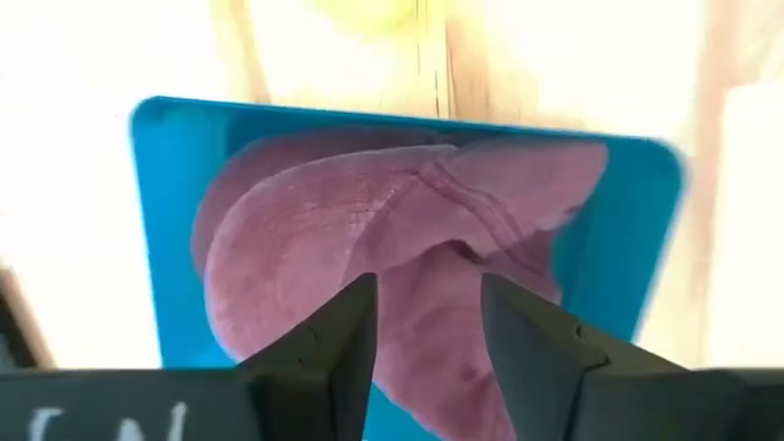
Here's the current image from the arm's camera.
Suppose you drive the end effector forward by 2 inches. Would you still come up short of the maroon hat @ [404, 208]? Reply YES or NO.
YES.

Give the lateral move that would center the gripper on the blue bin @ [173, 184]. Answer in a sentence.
The left/right gap between the gripper fingers and the blue bin @ [173, 184] measures 13.8 centimeters to the left.

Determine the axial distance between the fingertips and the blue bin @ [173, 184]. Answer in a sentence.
Only counting the approach direction, the blue bin @ [173, 184] is forward of the fingertip plane by 12.4 centimeters.

